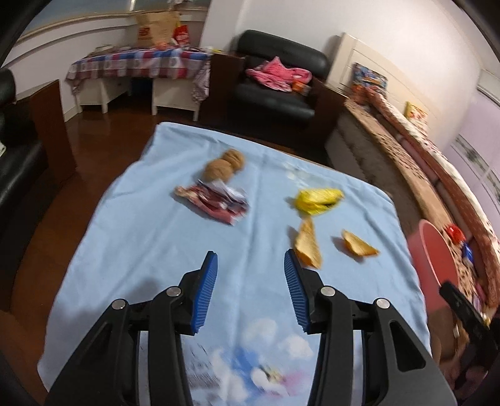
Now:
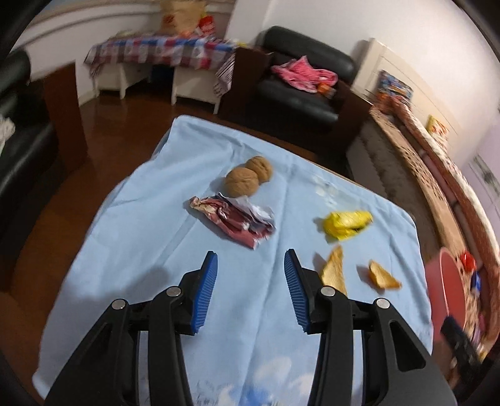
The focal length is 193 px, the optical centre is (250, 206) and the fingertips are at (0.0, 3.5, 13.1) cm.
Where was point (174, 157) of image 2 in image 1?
[160, 156]
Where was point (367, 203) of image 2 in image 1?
[338, 183]
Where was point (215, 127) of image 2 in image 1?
[193, 129]
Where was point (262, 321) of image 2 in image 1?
[245, 286]
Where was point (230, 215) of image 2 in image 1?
[210, 198]
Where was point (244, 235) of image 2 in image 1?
[222, 214]
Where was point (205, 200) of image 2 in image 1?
[188, 188]
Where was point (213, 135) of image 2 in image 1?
[192, 136]
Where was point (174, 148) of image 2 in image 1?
[158, 149]
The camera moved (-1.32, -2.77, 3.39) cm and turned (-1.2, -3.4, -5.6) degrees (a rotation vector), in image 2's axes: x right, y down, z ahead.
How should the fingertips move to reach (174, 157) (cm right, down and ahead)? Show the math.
Match in image 1: (160, 156)
Lens distortion: too large to triangulate
Depth by eye ≈ 22.5 cm
Right of the camera ≈ -9.5 cm
Down from the camera ≈ -6.1 cm
Offset = (right, down, depth) − fingertips = (-9.5, -6.1, 22.5) − (0.0, 3.5, 13.1) = (-9.5, -9.6, 9.4) cm
If I closed now, would that point be between the fingertips? no
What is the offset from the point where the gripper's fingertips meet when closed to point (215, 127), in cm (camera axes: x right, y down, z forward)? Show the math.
Match in image 1: (193, 129)
Lens distortion: small
Without the rotation = (193, 129) rotated by (1.2, 3.4, 5.6) degrees = (213, 121)
Parallax in y = 121 − 127 = -6 px, too small to triangulate
Depth by eye ≈ 27.1 cm
Right of the camera ≈ -5.3 cm
Down from the camera ≈ -11.8 cm
Offset = (right, down, depth) − fingertips = (-5.3, -11.8, 27.1) − (0.0, 3.5, 13.1) = (-5.3, -15.3, 14.0) cm
If I closed now, would that point be between the fingertips? no
